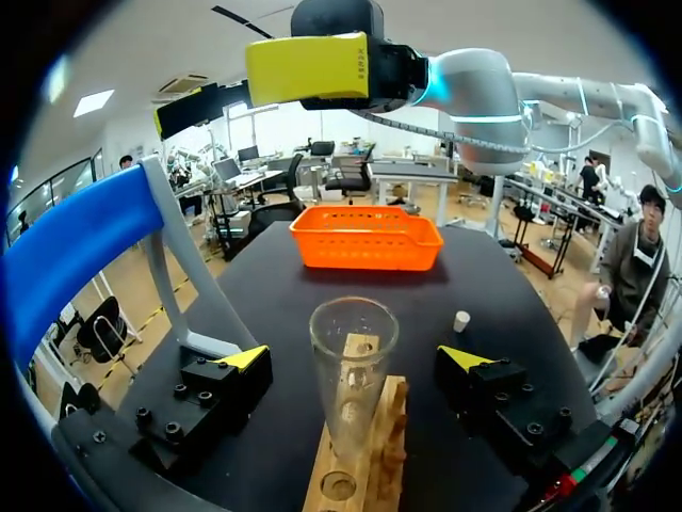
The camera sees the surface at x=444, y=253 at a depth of 50 centimetres.
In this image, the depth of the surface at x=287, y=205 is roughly 144 centimetres.
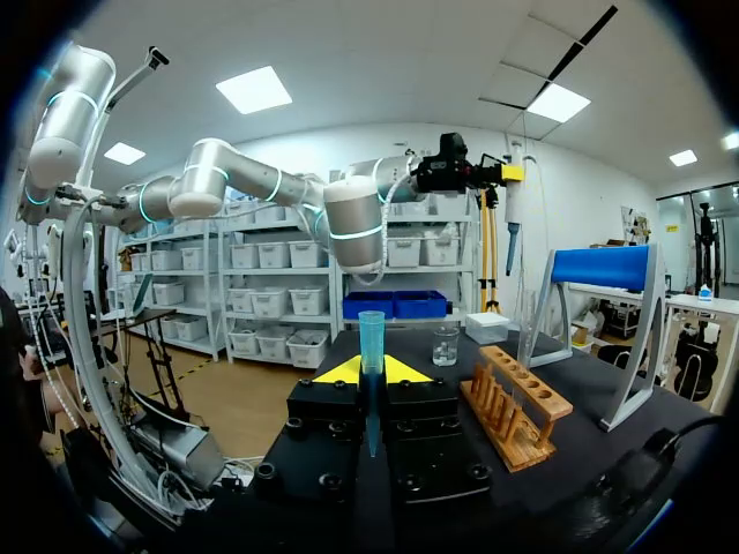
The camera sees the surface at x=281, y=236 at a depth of 248 centimetres.
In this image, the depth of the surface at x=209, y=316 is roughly 203 centimetres.
